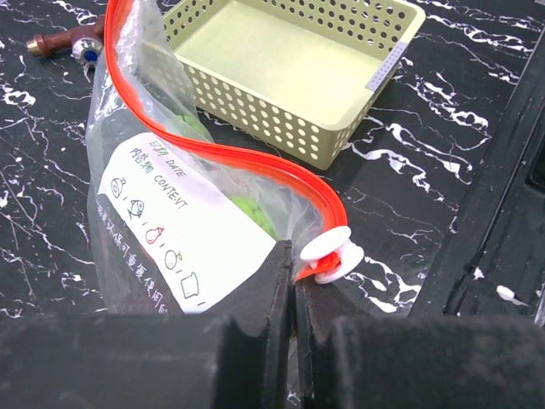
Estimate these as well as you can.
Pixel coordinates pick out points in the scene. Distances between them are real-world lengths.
Euclidean the spot at [164, 169]–the spot at [163, 148]:
0.4 inches
the spot at [141, 297] depth from viewpoint:
6.4 inches
real distance the spot at [117, 168] to the spot at [243, 74]:
13.4 inches
depth at the spot at [163, 148]:
6.5 inches
nearest pick (the spot at [505, 264], the spot at [164, 169]):
the spot at [164, 169]
sensor-to-spot at [243, 74] distance:
18.7 inches
farther object (the spot at [117, 168] | the spot at [220, 135]):
the spot at [220, 135]
true distance the spot at [220, 135] to the spot at [141, 297]:
11.7 inches
